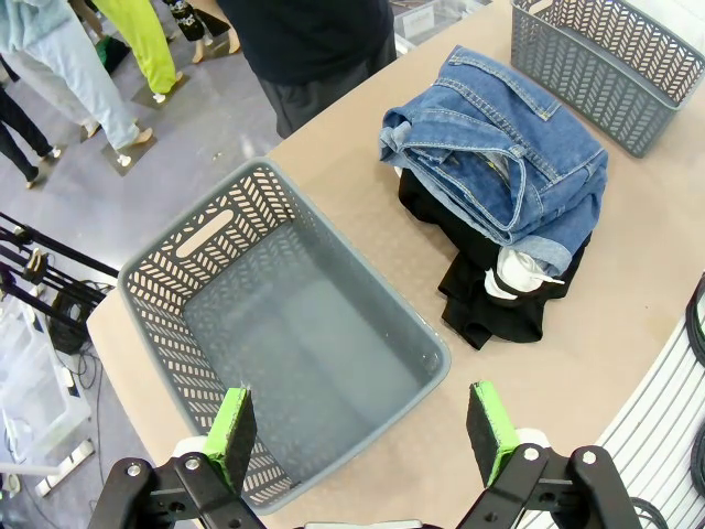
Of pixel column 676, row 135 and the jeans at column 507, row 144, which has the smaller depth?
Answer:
The jeans at column 507, row 144
